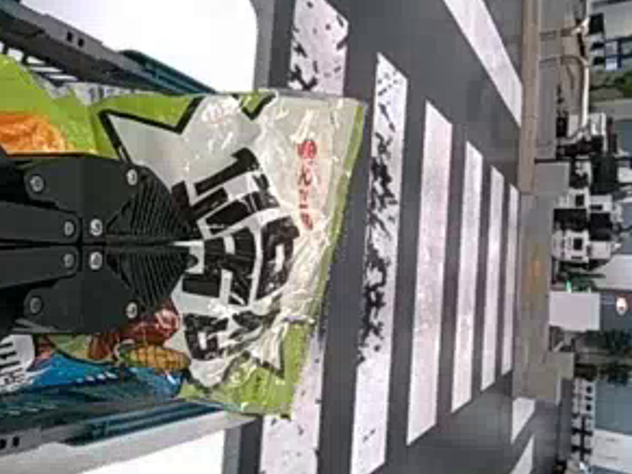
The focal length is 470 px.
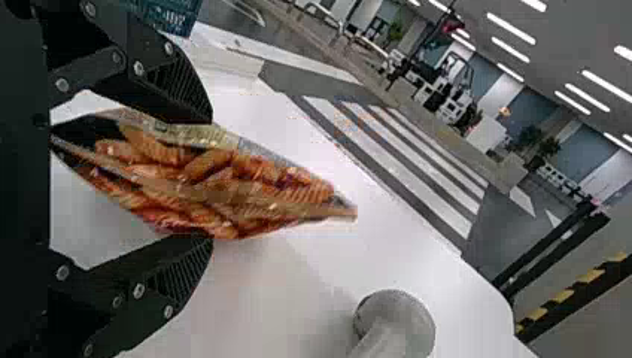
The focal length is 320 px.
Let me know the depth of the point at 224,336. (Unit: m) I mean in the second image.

That's 0.25 metres.

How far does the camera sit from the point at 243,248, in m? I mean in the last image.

Looks like 0.33 metres.

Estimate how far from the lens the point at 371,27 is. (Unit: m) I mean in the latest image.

About 14.12 metres.

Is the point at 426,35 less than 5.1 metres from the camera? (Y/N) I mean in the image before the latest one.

Y

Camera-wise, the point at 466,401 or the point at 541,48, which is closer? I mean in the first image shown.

I'd say the point at 466,401.

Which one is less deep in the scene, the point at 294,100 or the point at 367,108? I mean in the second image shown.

The point at 294,100 is closer to the camera.

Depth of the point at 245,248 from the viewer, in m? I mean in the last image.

Its depth is about 0.33 metres.

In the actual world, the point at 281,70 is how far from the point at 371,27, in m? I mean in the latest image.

Roughly 11.73 metres.

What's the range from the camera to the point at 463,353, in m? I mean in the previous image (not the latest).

Around 3.95 metres.

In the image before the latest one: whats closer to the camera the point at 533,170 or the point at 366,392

That would be the point at 366,392.

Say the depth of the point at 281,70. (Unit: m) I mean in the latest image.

3.98 metres.

